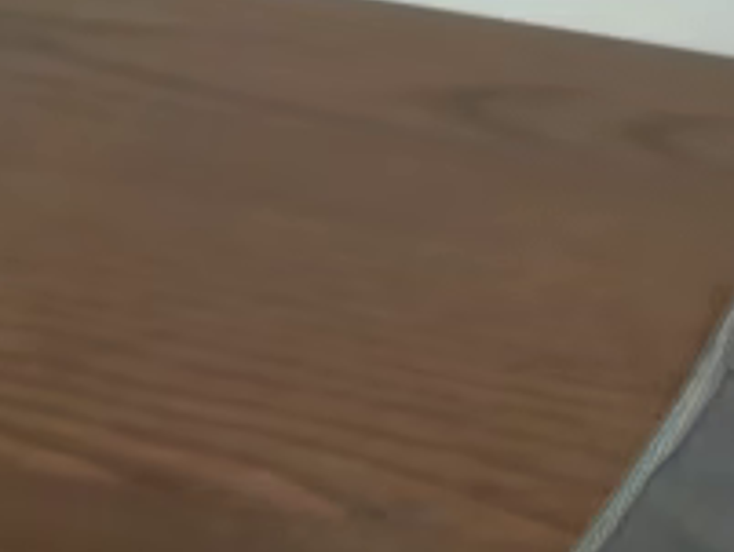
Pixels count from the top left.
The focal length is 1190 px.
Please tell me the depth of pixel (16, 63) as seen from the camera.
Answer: 52.3 cm
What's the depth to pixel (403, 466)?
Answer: 34.5 cm
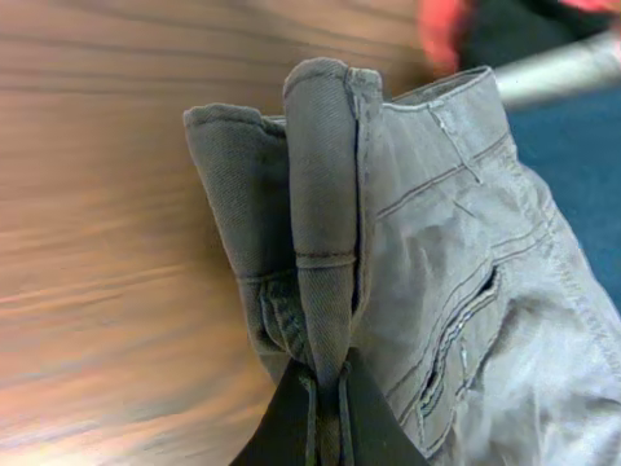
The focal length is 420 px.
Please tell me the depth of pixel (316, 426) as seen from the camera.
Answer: 6.5 cm
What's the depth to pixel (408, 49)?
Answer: 32.9 cm
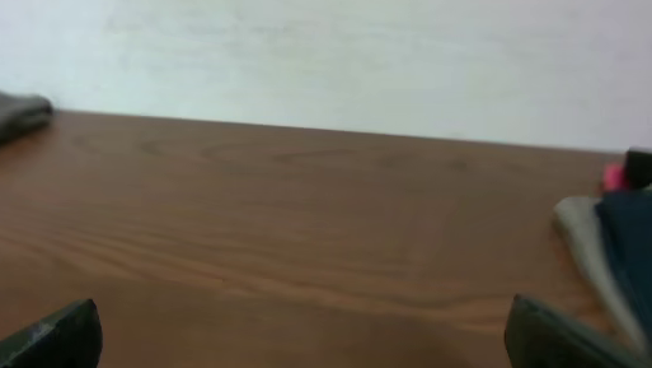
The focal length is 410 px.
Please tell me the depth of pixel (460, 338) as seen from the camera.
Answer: 30.6 cm
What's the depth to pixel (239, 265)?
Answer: 36.3 cm
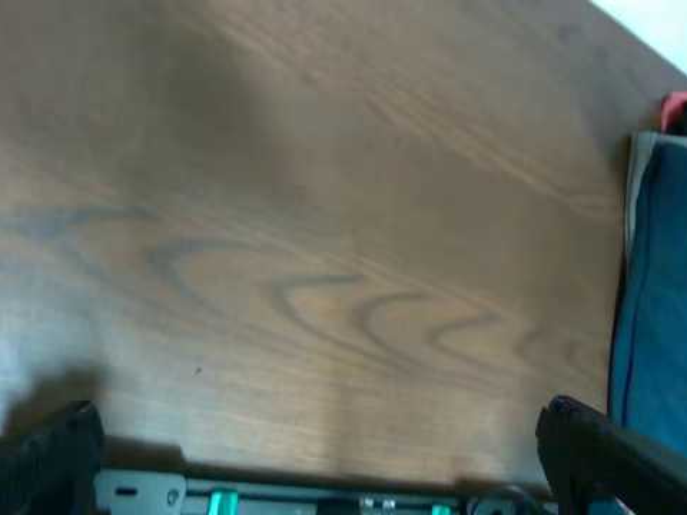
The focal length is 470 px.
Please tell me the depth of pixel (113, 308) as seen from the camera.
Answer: 37.3 cm
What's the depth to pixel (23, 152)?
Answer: 35.2 cm
